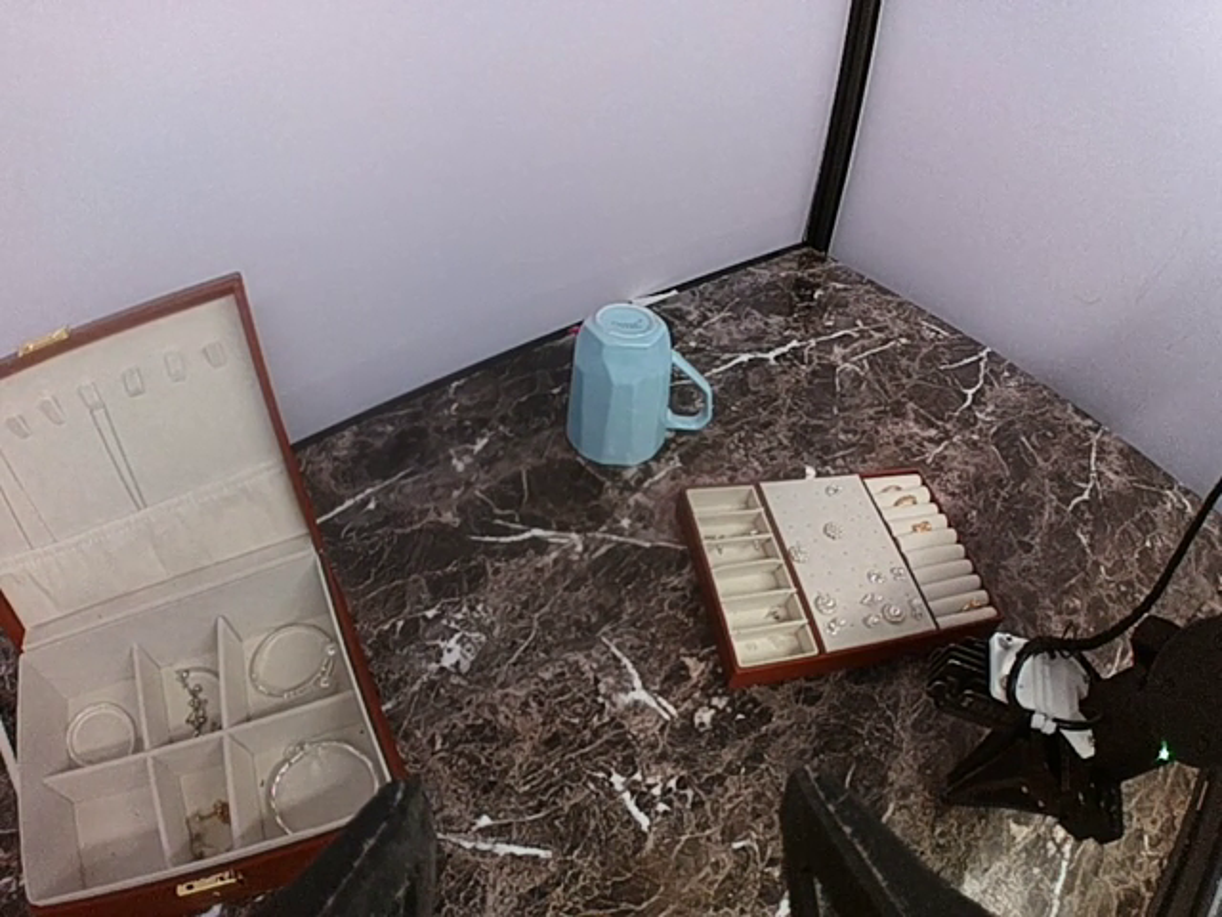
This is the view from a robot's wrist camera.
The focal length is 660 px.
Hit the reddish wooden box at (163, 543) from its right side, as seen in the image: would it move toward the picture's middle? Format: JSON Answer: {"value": "no"}
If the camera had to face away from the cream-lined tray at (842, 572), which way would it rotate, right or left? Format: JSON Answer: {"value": "left"}
